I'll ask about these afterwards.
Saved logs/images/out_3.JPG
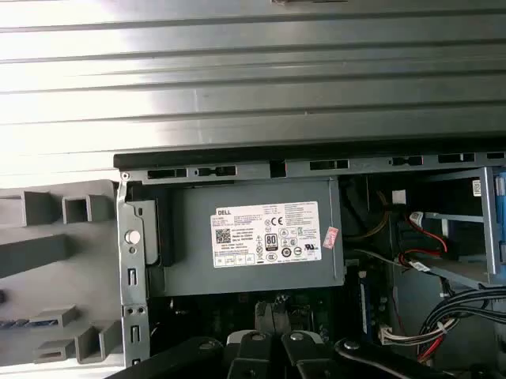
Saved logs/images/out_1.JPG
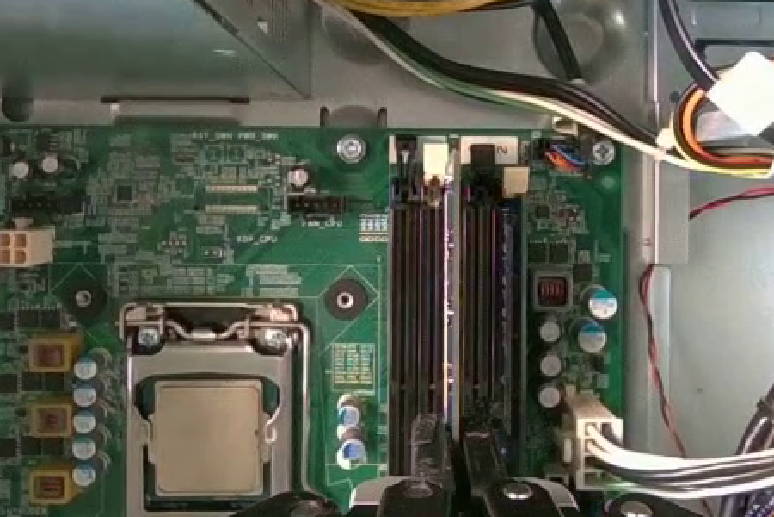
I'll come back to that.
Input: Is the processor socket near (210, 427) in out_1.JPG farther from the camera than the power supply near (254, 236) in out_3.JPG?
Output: no
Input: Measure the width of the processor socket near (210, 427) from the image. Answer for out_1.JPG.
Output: about 3.2 cm
